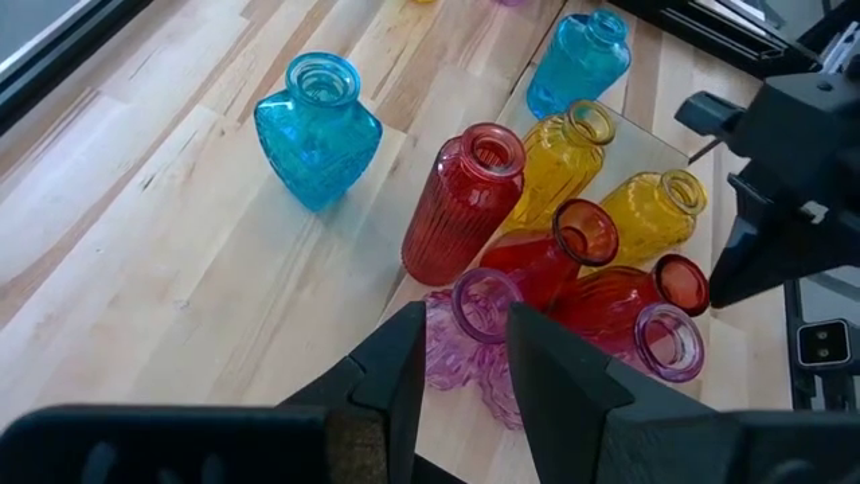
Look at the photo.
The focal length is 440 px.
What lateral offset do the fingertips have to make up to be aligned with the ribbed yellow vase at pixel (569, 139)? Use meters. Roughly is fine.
right: 0.08 meters
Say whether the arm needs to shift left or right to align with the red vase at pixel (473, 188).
right
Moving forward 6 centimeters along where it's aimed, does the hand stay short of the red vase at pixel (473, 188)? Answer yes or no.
yes
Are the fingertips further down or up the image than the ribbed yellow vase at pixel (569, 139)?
down
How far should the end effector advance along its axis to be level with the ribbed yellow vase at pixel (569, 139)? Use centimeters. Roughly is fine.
20 centimeters
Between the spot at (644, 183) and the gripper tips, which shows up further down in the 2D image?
the gripper tips
